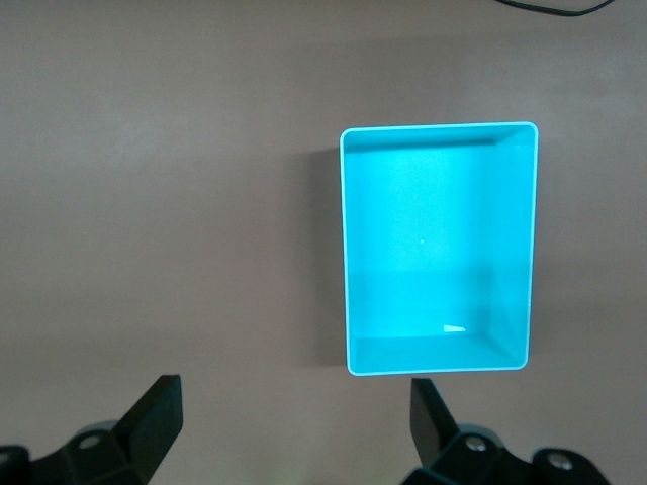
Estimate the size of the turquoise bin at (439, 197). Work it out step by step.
Real size ~ 31.9 cm
Edge pixels: (438, 125), (446, 371)
Apparent size = sqrt((446 - 438)**2 + (371 - 125)**2) = 246 px
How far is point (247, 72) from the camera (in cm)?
55.4
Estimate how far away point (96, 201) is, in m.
0.583
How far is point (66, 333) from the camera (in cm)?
61.2
